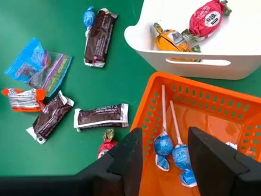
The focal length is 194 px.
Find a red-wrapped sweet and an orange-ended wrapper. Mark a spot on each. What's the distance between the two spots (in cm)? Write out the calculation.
Red-wrapped sweet: at (206, 18), depth ~ 22.2 cm
Orange-ended wrapper: at (22, 98), depth ~ 27.7 cm
Difference across the image ~ 26.3 cm
Depth difference = 27.7 - 22.2 = 5.5 cm
Distance = sqrt(difference across the image**2 + depth difference**2) = sqrt(26.3**2 + 5.5**2) = 26.9 cm
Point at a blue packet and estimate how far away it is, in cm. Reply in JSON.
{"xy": [27, 59], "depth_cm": 29.7}
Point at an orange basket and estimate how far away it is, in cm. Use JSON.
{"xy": [257, 127], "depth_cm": 17.4}
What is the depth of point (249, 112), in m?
0.180
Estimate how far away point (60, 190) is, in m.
0.034
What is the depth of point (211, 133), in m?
0.215
